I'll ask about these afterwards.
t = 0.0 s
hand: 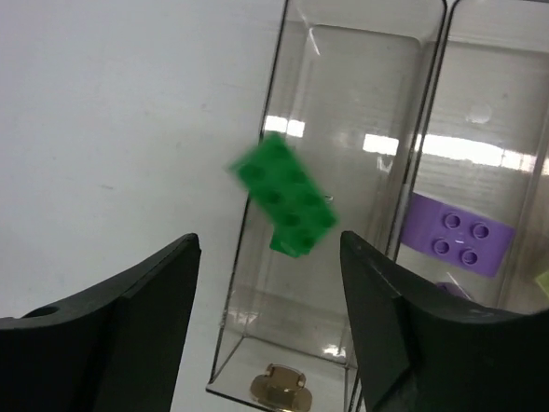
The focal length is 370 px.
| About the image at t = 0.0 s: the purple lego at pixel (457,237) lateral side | Right. |
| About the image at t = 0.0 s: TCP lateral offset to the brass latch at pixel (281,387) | Right 0.4 centimeters. |
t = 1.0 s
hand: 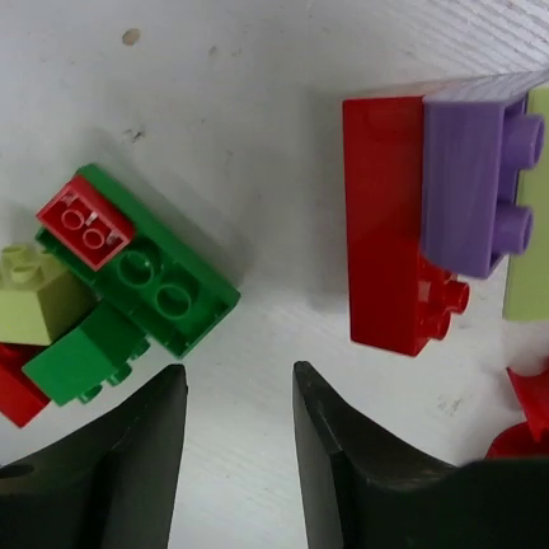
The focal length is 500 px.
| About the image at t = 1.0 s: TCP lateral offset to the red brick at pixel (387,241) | Right 3.7 centimeters. |
